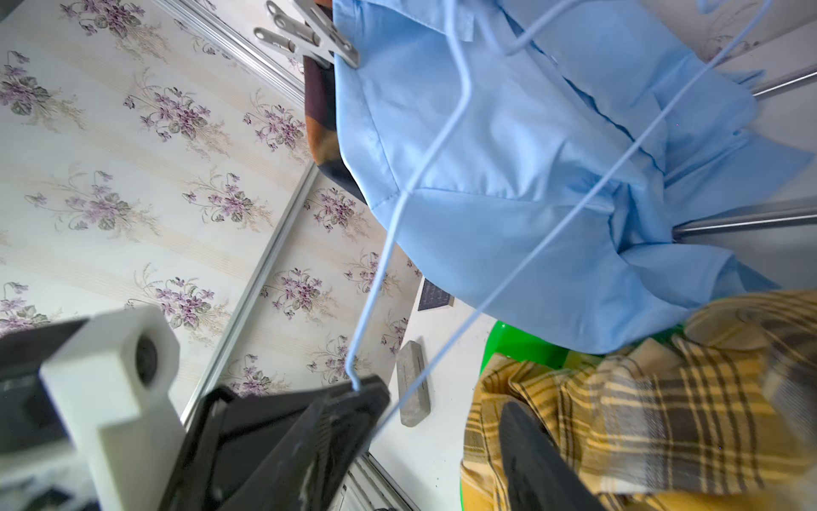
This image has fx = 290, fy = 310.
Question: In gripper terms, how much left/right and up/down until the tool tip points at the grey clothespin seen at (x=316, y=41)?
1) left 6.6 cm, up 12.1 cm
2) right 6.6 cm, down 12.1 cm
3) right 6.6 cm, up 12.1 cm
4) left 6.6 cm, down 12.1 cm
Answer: 1) left 6.6 cm, up 12.1 cm

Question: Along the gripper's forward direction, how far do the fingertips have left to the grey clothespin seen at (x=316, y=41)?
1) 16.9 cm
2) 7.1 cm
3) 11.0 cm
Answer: 1) 16.9 cm

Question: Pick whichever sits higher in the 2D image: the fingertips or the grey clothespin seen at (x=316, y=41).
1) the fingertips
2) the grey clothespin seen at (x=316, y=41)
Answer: 2) the grey clothespin seen at (x=316, y=41)

